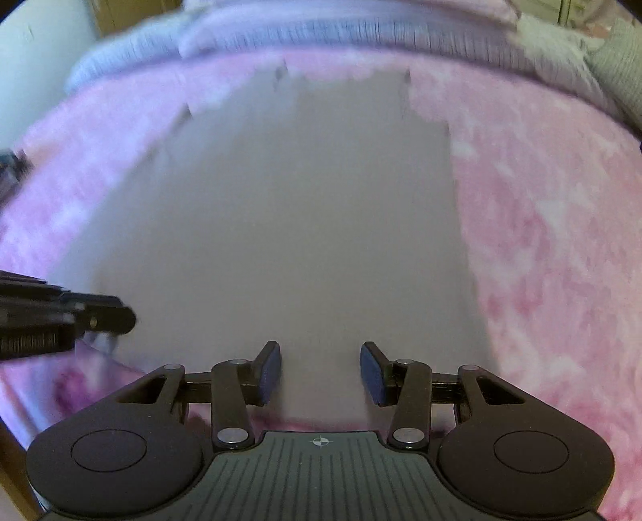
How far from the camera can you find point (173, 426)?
56mm

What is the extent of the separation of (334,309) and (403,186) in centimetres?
13.6

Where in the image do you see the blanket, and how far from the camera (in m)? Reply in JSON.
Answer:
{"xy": [541, 240], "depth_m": 0.213}

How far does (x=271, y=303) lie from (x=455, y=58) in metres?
0.622

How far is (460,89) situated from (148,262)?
0.501 metres

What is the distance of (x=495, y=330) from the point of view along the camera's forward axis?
0.573 ft

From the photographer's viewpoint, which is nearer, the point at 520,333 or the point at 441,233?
the point at 520,333

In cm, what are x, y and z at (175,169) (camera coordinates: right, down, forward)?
(-16.5, -12.3, 29.9)

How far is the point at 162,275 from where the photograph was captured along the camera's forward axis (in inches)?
8.61

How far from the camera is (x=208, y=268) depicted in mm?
219

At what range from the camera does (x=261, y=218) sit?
24.3 centimetres

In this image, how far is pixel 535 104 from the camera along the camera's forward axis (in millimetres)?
365

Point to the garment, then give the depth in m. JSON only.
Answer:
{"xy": [301, 221], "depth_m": 0.238}

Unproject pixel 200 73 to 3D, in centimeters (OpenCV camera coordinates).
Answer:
(-26.3, -45.1, 51.1)

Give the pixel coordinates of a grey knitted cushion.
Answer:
(618, 60)

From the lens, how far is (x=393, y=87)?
1.256 ft

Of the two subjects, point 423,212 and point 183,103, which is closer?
point 423,212

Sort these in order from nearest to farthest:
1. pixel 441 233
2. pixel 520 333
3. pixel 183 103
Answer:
1. pixel 520 333
2. pixel 441 233
3. pixel 183 103

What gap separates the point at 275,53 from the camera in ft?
1.692

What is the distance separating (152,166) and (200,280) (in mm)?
207
